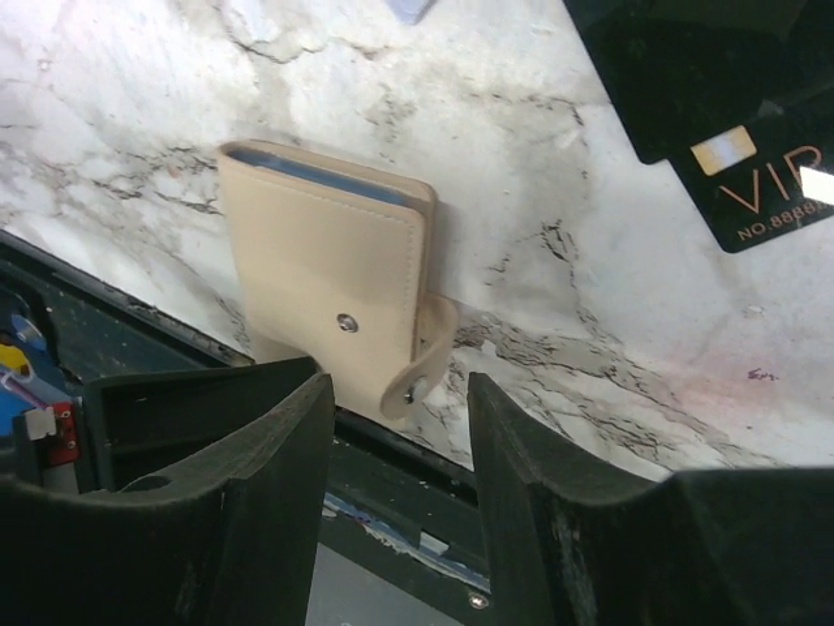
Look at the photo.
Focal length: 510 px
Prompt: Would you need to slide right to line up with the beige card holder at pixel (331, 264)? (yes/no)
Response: No

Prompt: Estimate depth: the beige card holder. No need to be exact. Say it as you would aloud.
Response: Seventeen centimetres

